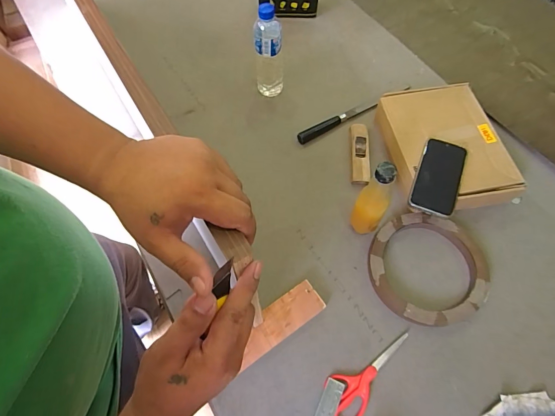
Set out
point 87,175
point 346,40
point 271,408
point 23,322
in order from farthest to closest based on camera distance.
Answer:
1. point 346,40
2. point 271,408
3. point 87,175
4. point 23,322

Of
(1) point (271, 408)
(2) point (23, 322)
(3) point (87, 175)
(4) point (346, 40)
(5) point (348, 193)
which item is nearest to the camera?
(2) point (23, 322)

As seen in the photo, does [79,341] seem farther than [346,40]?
No

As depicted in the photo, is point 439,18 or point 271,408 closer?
point 271,408

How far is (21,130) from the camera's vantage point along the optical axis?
246mm

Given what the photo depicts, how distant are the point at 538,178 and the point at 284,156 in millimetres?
526

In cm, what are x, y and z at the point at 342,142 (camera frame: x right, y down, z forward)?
(14.0, -14.2, 72.1)

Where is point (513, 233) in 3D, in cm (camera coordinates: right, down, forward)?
(45.8, 5.0, 64.8)

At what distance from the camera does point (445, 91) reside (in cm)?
70.8

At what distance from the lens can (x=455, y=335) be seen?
1.853ft

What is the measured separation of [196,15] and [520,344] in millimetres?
1081

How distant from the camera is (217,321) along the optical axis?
27.1 centimetres

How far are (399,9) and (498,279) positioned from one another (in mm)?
761

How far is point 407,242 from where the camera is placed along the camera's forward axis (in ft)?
2.111

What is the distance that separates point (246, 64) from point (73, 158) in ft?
2.202

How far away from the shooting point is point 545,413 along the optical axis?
507 mm

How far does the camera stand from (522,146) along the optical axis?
725 mm

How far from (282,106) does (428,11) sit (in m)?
0.524

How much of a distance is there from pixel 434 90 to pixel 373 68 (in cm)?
17.6

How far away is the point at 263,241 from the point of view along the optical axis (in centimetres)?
64.0

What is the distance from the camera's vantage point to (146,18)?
0.945 metres

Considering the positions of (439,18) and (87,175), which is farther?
(439,18)

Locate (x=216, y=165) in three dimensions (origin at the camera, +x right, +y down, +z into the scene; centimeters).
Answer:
(-4.9, -3.4, 26.6)
